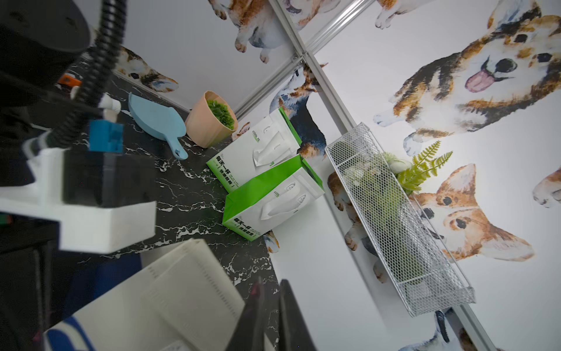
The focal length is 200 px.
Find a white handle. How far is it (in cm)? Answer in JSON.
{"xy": [293, 200], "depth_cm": 48.8}
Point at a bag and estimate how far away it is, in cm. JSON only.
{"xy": [267, 200], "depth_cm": 47.8}
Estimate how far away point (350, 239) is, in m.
0.567
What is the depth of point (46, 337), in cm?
11.4
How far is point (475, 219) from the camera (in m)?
0.448
